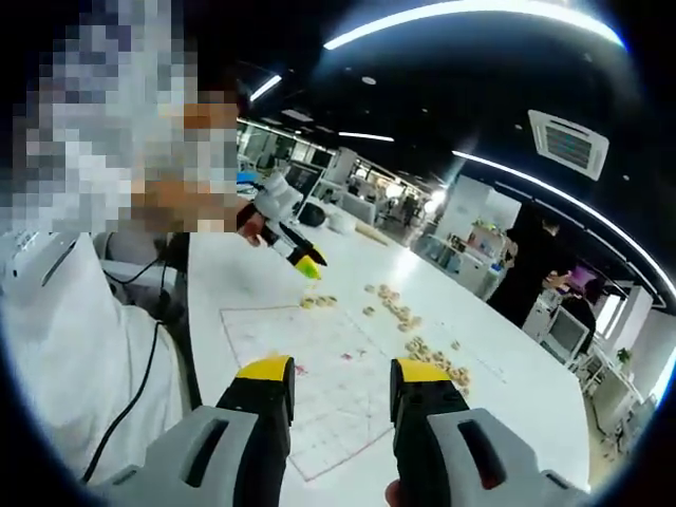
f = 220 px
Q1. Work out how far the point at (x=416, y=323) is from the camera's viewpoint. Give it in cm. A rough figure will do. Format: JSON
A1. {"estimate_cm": 53}

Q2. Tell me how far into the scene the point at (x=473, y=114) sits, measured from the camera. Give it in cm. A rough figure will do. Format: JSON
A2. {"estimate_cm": 217}

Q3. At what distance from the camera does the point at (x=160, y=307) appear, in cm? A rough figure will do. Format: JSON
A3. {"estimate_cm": 32}

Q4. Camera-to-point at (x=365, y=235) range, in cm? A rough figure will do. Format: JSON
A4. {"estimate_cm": 128}

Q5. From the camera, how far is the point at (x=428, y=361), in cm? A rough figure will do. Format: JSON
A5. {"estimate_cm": 39}

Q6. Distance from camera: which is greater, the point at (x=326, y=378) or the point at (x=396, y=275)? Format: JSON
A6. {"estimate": "point at (x=396, y=275)"}

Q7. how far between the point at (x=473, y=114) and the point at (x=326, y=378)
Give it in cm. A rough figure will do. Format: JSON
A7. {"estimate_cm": 333}

